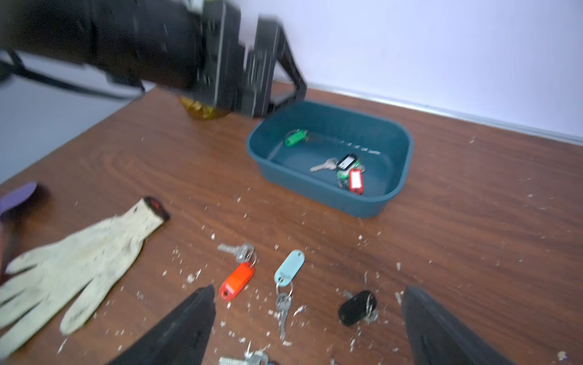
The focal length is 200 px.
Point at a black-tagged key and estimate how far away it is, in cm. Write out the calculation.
Position in the image: (353, 311)
Endpoints: (339, 318), (375, 297)
Span in the image = √((375 - 339)² + (318 - 297)²) = 42 px
Physical span ≈ 4.9 cm
Depth = focal length × physical span / span in the image = 200 × 4.9 / 42 = 23.3 cm
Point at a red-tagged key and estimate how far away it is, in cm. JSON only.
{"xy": [241, 275], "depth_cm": 27.3}
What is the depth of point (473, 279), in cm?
26.1
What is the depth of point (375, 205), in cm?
27.7
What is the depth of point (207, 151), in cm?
44.6
